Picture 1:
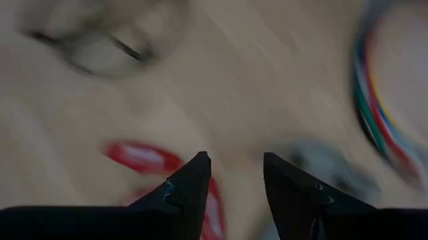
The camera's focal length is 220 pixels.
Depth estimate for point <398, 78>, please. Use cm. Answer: 21.5 cm
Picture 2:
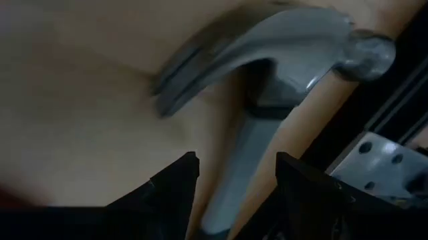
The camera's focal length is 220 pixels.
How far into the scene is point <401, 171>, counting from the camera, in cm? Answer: 16.3 cm
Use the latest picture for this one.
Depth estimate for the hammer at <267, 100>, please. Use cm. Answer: 9.1 cm
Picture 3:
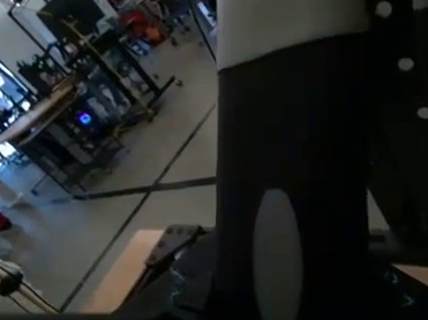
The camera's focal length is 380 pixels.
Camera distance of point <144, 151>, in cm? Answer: 339.4 cm
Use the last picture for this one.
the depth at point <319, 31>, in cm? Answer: 6.8 cm
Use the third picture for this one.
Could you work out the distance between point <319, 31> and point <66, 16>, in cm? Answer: 407.2 cm
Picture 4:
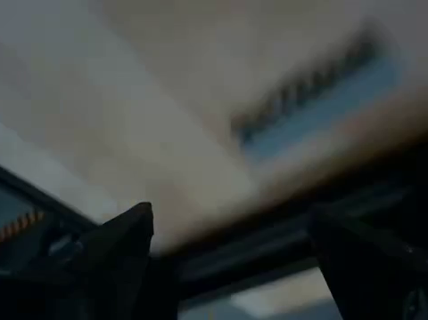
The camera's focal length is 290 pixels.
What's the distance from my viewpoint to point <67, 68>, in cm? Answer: 12.8 cm
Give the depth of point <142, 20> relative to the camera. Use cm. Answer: 11.7 cm
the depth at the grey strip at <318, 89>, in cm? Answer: 13.9 cm
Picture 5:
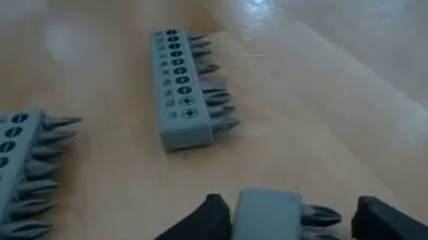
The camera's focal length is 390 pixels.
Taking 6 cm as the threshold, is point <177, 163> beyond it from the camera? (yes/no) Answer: yes
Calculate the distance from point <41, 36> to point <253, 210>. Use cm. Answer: 16.8 cm
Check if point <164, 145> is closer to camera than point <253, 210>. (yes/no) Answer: no
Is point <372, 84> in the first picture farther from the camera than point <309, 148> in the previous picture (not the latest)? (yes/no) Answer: yes
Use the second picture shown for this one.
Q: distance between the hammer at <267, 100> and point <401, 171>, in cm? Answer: 14.6 cm
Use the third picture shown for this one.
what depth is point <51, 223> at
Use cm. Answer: 349.9 cm
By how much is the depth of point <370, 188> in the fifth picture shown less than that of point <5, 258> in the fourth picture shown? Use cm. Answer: 10.7 cm
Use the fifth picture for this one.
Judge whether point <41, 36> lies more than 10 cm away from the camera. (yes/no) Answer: yes
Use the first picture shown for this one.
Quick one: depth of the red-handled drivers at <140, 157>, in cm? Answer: 21.3 cm
